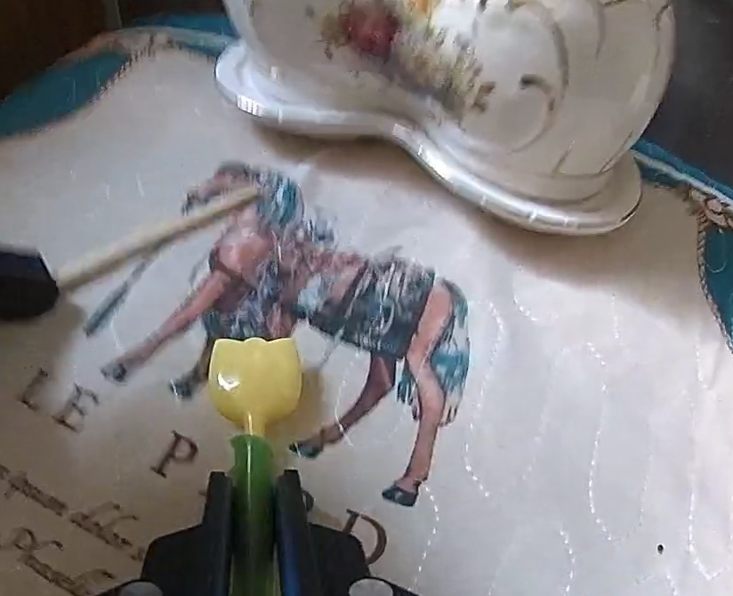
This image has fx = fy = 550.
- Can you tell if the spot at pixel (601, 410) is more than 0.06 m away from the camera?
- Yes
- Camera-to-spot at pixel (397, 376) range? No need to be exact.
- 0.15 m
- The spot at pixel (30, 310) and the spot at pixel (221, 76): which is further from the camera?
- The spot at pixel (221, 76)
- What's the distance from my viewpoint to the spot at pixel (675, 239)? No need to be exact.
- 0.21 m
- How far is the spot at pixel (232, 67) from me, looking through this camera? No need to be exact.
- 0.22 m
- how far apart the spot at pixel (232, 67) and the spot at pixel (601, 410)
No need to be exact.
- 0.20 m
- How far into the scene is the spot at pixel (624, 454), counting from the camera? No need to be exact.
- 0.14 m
